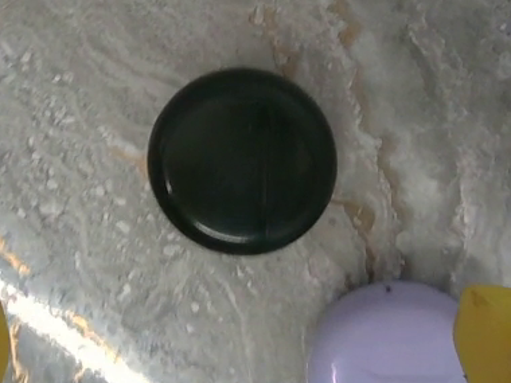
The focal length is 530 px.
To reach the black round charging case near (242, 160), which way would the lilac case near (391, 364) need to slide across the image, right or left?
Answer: Left.
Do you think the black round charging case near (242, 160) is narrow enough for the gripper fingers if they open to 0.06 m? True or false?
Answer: True.
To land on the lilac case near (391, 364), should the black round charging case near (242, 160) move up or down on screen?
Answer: Down.
